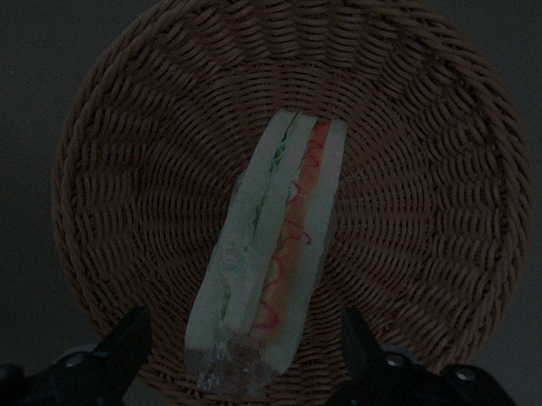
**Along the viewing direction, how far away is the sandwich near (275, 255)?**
About 15.6 centimetres.

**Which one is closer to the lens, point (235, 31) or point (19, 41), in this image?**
Point (235, 31).

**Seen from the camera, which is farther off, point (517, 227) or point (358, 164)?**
Point (358, 164).

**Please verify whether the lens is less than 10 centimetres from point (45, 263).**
No.

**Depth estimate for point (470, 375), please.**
About 9.4 centimetres.

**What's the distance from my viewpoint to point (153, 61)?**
About 19.9 centimetres.

